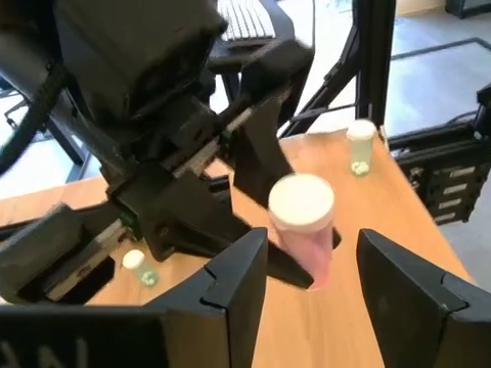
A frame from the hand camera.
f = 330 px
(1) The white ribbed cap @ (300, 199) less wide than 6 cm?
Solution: Yes
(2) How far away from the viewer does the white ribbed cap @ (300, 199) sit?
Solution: ~13.5 cm
